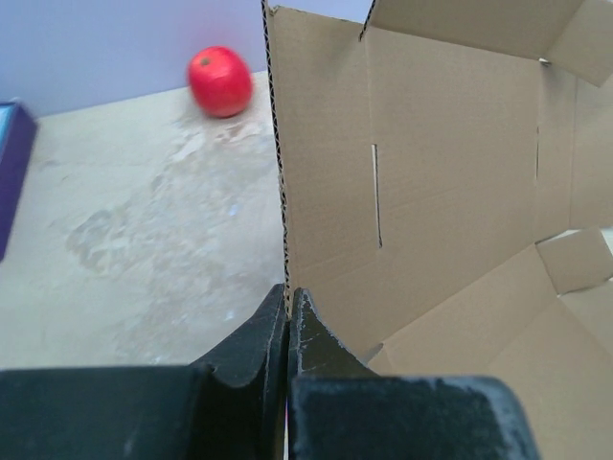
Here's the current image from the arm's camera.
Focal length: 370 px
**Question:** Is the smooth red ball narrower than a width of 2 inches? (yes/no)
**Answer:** no

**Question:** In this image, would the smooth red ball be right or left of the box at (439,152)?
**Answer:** left

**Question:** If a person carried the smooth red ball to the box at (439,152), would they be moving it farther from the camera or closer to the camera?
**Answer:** closer

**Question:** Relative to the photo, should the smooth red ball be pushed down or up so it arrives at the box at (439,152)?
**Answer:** down

